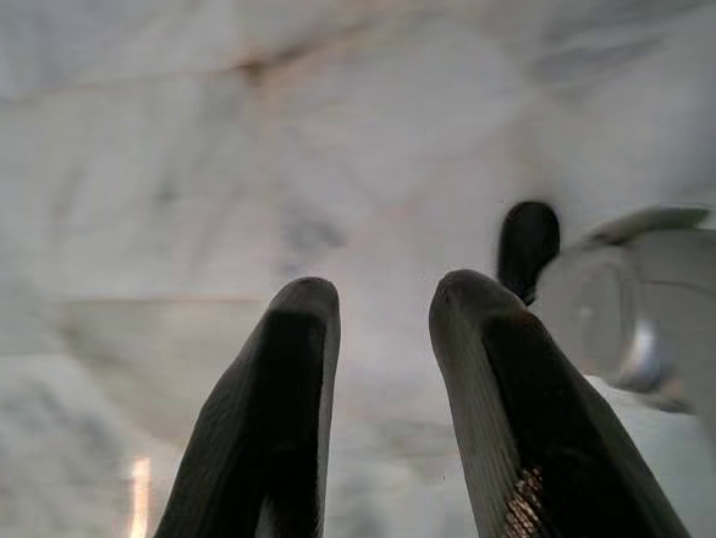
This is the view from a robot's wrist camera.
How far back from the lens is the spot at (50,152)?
about 79cm

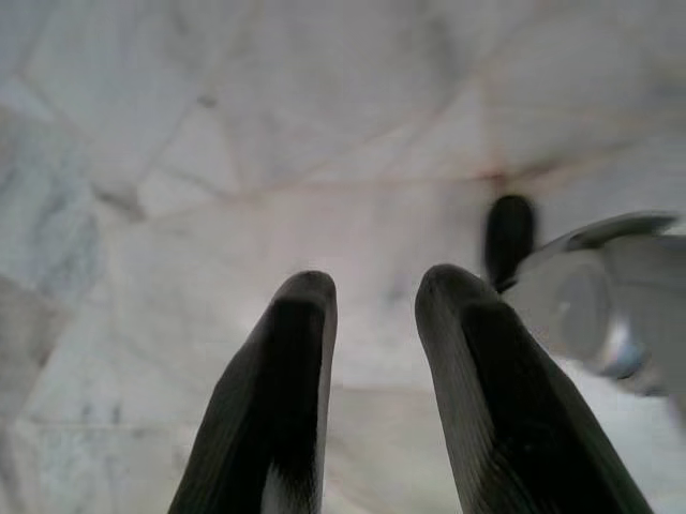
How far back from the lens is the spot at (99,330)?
about 86cm

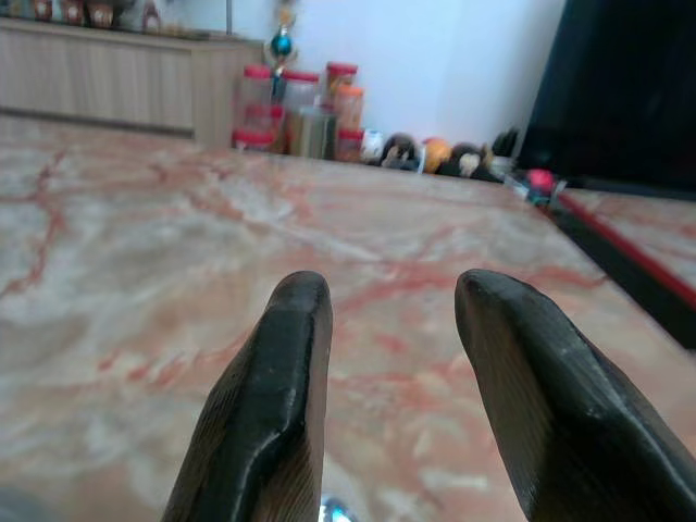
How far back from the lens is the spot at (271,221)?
about 53cm

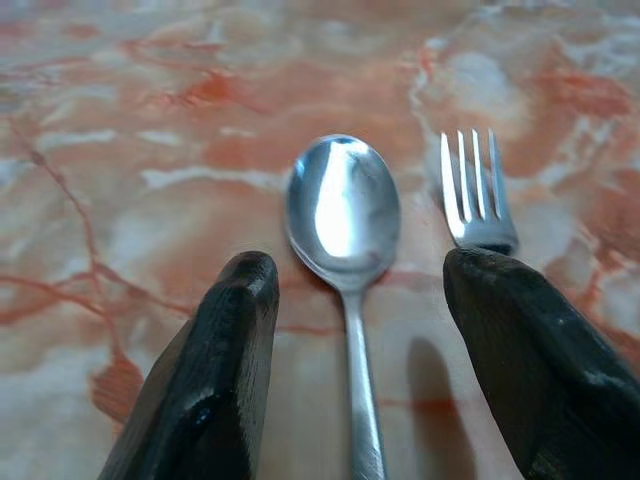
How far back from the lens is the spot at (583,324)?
about 6cm

